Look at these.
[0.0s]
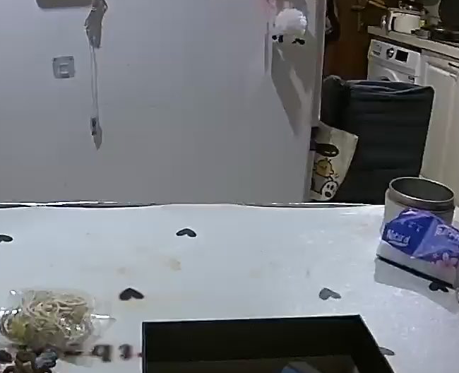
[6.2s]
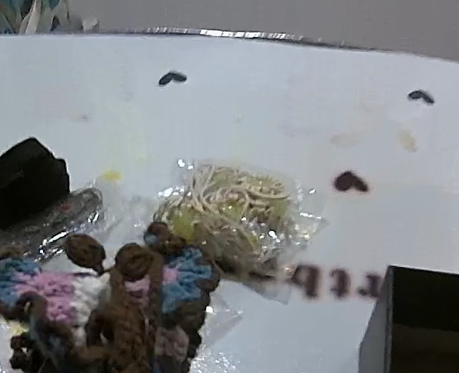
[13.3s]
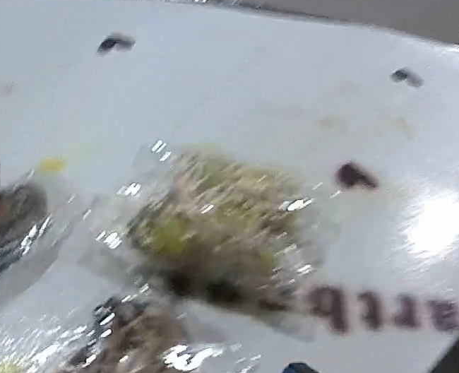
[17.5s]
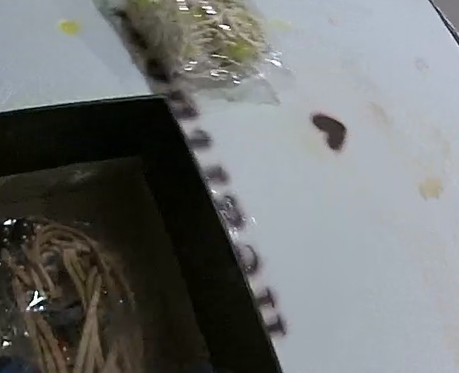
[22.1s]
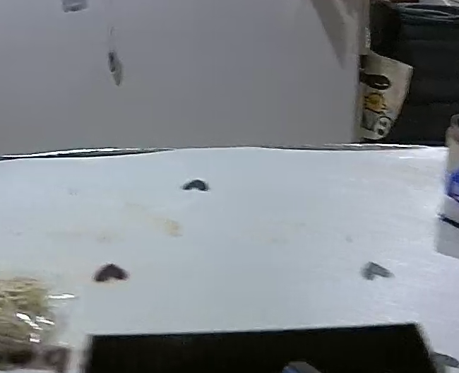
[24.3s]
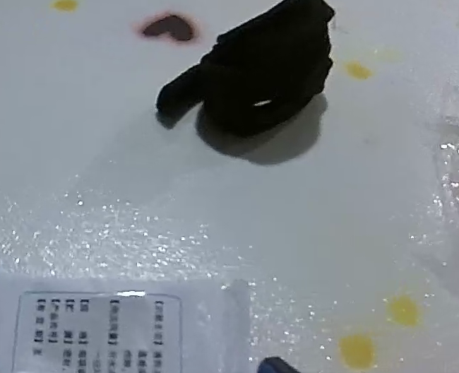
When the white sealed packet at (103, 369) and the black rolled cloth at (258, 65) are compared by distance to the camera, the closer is the white sealed packet.
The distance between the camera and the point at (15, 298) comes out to 0.15 m.
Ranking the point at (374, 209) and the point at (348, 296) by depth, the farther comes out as the point at (374, 209).
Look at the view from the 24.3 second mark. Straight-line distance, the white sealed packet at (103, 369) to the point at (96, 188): 0.07 m.
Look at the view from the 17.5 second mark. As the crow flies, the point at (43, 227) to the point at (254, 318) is 0.10 m.
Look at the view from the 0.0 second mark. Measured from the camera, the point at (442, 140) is 2.55 m away.
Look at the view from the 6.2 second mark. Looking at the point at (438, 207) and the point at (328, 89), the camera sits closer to the point at (438, 207).
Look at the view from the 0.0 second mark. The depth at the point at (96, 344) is 0.49 m.
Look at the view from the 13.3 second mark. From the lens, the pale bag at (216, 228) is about 0.24 m away.
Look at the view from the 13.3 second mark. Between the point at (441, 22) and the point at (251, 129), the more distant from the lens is the point at (441, 22).
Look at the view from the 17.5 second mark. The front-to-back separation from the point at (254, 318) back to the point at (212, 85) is 0.14 m.
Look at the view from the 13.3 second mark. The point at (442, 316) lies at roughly 0.26 m from the camera.
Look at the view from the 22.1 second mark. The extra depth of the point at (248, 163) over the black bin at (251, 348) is 0.34 m.
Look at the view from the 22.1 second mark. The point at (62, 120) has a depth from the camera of 1.24 m.
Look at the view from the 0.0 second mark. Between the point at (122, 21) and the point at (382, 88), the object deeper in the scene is the point at (382, 88).
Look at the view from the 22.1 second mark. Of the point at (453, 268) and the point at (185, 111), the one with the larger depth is the point at (185, 111).
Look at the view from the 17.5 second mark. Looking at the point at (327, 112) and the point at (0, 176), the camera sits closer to the point at (0, 176).
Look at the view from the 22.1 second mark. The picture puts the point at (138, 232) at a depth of 0.50 m.
